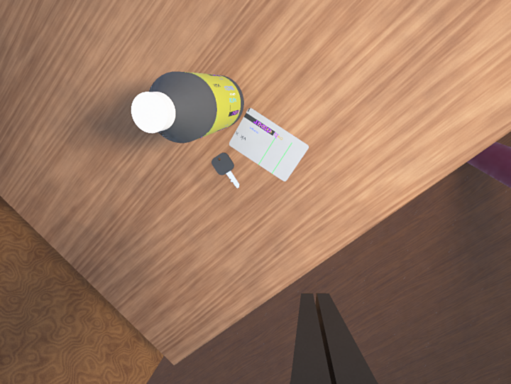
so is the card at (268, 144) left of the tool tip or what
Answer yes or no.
Yes
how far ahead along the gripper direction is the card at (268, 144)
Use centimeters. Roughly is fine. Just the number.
26
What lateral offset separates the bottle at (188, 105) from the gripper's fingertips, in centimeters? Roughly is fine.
9 to the left
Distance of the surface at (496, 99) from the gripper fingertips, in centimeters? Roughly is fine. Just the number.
31
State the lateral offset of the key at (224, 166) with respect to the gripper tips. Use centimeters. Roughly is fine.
7 to the left
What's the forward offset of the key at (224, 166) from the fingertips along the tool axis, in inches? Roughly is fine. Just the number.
11
